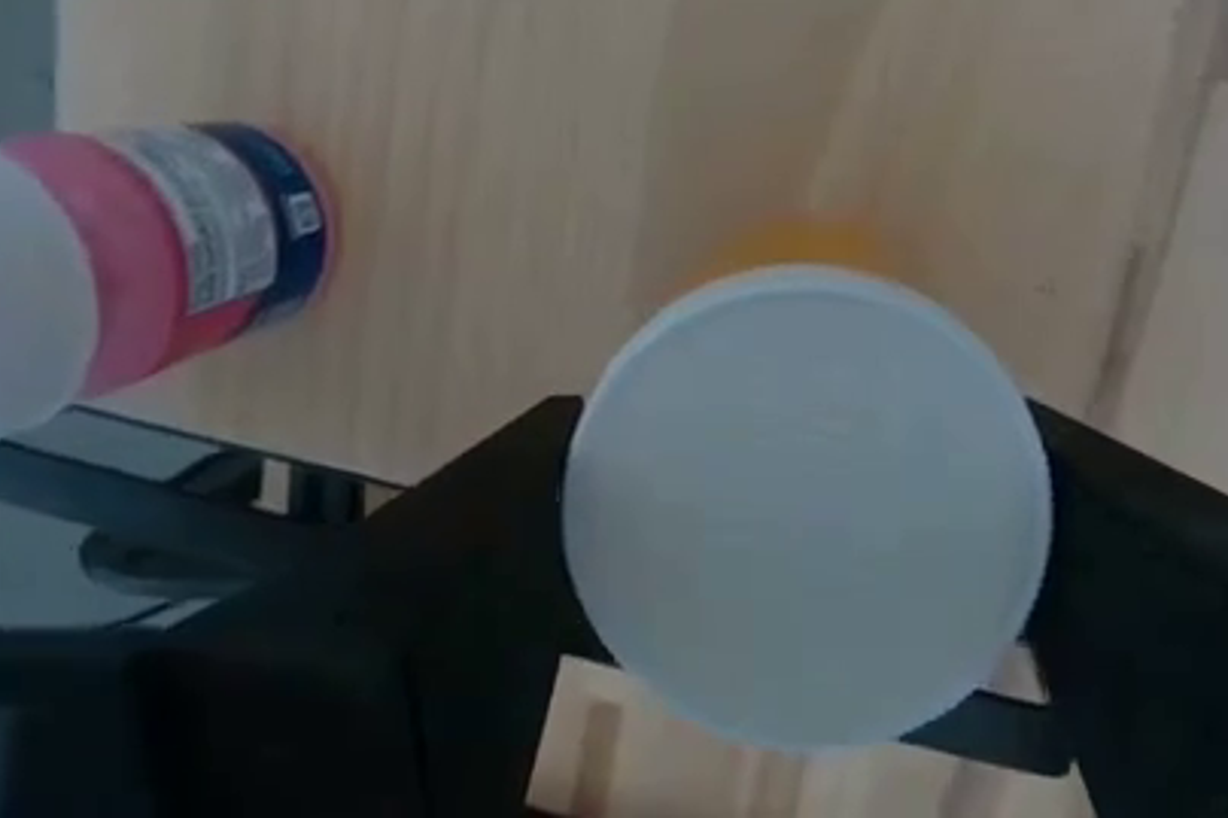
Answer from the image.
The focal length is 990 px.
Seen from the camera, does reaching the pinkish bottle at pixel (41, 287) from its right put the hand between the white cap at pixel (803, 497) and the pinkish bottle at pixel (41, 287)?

Yes

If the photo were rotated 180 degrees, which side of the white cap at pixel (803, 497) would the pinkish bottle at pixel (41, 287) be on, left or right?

Right

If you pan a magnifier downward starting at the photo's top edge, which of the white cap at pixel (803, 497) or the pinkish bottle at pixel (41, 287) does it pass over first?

The pinkish bottle

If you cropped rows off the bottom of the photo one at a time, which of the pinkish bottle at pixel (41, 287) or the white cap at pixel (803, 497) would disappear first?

The white cap

